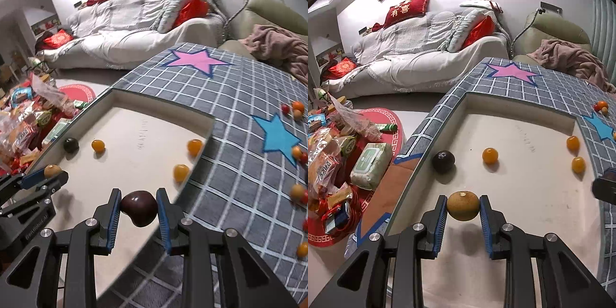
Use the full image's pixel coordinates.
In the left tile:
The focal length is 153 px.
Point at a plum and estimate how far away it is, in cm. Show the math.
Pixel: (139, 207)
Endpoints: (129, 217), (152, 195)
Size in the image = sqrt((152 - 129)**2 + (217 - 195)**2) = 32 px
True size ~ 2.3 cm
Distance = focal length * true size / size in the image = 153 * 2.3 / 32 = 11.0 cm
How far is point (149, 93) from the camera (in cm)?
30.7
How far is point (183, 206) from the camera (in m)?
0.172
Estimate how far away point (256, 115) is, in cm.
22.4
